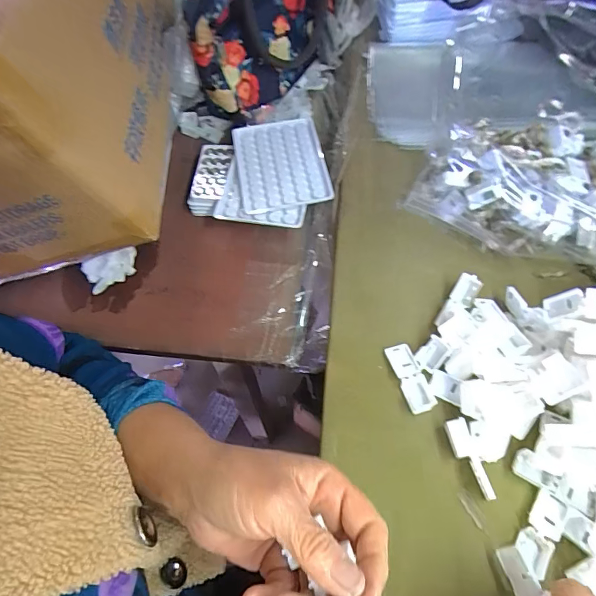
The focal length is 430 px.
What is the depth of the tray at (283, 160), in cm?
47.9
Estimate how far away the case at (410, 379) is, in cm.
33.8
